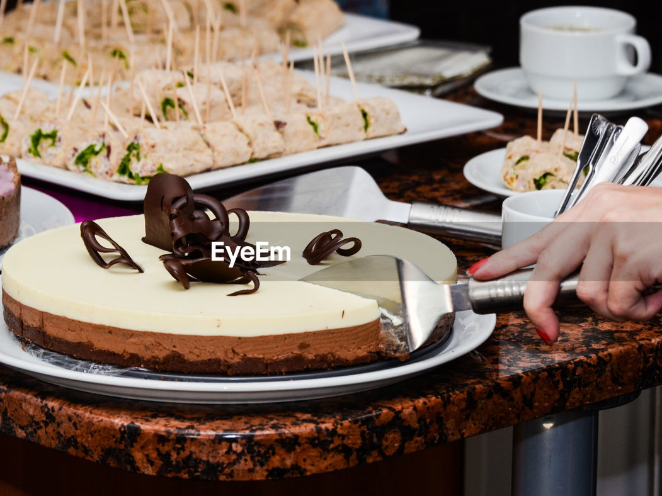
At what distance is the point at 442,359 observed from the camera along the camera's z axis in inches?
43.0

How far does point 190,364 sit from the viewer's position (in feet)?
3.53

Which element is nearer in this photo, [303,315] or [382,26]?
[303,315]

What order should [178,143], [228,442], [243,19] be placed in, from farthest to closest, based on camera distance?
[243,19]
[178,143]
[228,442]

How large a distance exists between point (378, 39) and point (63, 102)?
1119mm

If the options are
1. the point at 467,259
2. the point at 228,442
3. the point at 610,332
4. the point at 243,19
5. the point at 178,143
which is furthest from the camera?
the point at 243,19

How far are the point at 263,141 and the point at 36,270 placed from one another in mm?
846

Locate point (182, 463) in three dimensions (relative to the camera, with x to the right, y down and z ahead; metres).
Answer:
(-0.15, 0.22, 1.04)

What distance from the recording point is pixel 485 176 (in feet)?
6.27

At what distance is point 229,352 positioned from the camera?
106cm

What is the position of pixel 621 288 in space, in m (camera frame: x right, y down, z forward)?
(0.30, 0.04, 1.07)

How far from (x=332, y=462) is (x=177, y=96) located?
131 cm

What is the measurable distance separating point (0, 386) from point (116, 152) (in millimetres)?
779

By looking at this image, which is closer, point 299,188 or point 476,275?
point 476,275

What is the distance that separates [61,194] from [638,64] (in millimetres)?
1330

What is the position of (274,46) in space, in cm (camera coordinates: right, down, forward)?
(-16, -57, 293)

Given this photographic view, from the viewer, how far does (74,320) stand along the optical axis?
1.10 meters

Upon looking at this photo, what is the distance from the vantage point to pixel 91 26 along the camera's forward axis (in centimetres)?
312

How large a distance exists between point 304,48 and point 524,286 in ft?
6.68

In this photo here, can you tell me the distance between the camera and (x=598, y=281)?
1.08 meters

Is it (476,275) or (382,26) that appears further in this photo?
(382,26)

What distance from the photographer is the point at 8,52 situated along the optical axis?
2.76 metres

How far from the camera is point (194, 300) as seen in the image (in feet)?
3.61
